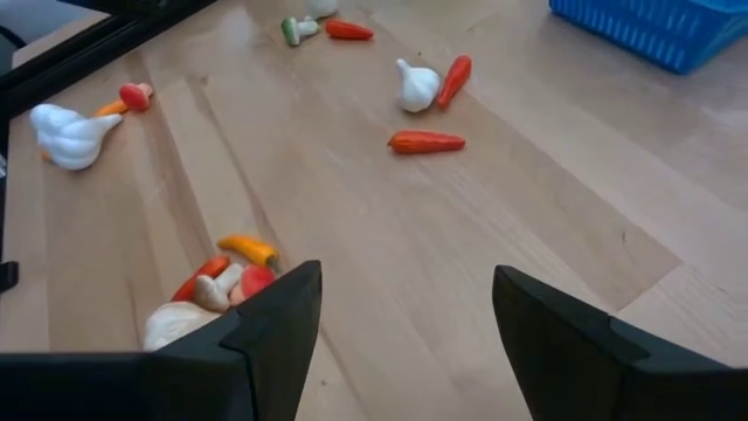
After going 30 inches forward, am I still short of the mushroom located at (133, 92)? No.
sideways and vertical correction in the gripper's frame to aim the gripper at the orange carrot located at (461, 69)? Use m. It's 0.059 meters to the right and 0.056 meters up.
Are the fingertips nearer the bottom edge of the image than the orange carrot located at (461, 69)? Yes.
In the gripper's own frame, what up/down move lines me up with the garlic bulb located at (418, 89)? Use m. The up/down offset of the garlic bulb located at (418, 89) from the tool axis, in the gripper frame, is 0.041 meters up.
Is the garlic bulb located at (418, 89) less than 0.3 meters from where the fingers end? Yes.
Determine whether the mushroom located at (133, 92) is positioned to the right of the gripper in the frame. No.
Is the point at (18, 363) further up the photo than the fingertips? No.
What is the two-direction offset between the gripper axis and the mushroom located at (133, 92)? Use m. In the gripper frame, pointing the fingers straight at the mushroom located at (133, 92) calls for a shift of 0.265 meters to the left and 0.034 meters up.
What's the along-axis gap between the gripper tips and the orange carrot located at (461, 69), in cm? 23.2 centimeters along the approach axis.
